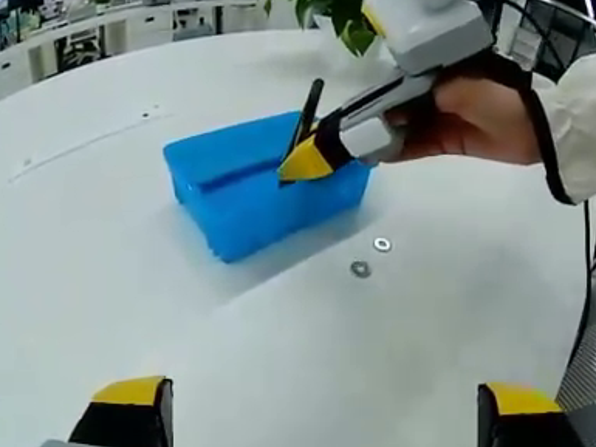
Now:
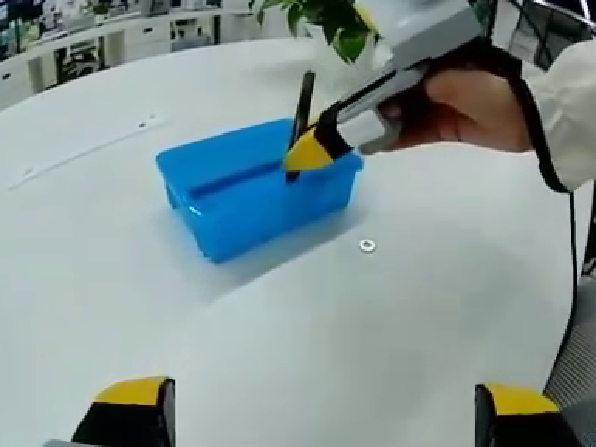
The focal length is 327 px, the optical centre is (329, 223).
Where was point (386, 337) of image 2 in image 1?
[402, 341]
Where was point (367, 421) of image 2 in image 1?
[385, 427]
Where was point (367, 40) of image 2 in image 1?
[376, 36]
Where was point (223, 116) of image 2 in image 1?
[229, 108]
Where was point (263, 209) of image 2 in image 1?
[277, 206]
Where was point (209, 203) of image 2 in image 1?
[219, 198]
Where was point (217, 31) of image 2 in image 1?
[219, 21]
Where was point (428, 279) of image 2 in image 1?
[442, 280]
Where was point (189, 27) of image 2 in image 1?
[191, 17]
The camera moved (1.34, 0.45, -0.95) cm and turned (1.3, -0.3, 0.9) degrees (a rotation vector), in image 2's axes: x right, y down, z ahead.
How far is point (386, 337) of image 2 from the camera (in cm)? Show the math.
Match in image 1: (402, 341)
Lens distortion: too large to triangulate
Depth: about 22.4 cm
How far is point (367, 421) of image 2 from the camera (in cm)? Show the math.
Match in image 1: (385, 427)
Lens distortion: too large to triangulate
Depth: about 17.5 cm
